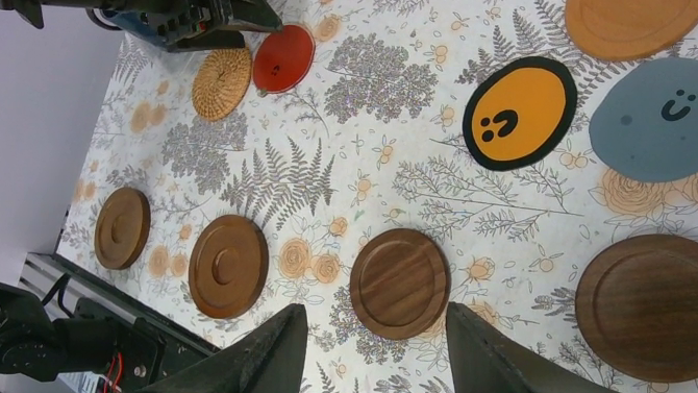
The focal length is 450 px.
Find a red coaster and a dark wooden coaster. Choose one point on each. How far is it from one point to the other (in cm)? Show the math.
Red coaster: at (283, 57), depth: about 48.5 cm
Dark wooden coaster: at (661, 294), depth: about 27.2 cm
Offset in the image plane: about 36.3 cm
Depth offset = 48.5 - 27.2 = 21.3 cm
Straight-line distance = sqrt(offset in the image plane^2 + depth offset^2) = sqrt(36.3^2 + 21.3^2) = 42.1 cm
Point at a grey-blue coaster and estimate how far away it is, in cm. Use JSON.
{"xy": [676, 114], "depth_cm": 28.7}
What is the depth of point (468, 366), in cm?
11.5
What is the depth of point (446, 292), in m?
0.346
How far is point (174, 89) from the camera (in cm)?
58.6
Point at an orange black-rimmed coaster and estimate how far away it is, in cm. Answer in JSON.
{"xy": [522, 103], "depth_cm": 34.0}
